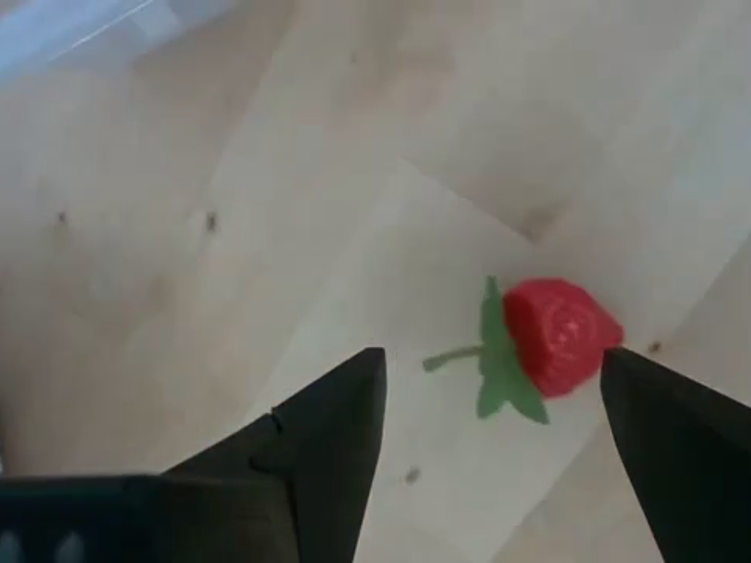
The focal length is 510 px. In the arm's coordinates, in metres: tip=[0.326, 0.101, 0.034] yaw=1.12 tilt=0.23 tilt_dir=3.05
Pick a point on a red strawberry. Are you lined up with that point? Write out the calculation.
Red strawberry: at (562, 332)
Spot straight below the gripper: (497, 333)
Offset right in the picture ≈ 0.017 m
Offset up in the picture ≈ 0.005 m
Picture right, in the arm's axes = (cos(yaw), sin(yaw)) = (cos(1.12), sin(1.12)) = (0.436, 0.900)
Picture up, in the arm's axes = (-sin(yaw), cos(yaw)) = (-0.900, 0.436)
Move = offset right × picture right + offset up × picture up = 0.017 × (0.436, 0.900) + 0.005 × (-0.900, 0.436) = (0.003, 0.017) m
New position = tip + move = (0.326, 0.101) + (0.003, 0.017) = (0.329, 0.118) m
Distance to move = √(0.003² + 0.017²) = 0.017 m
Lined up (within 0.02 m)? 0.017 < 0.02, so yes
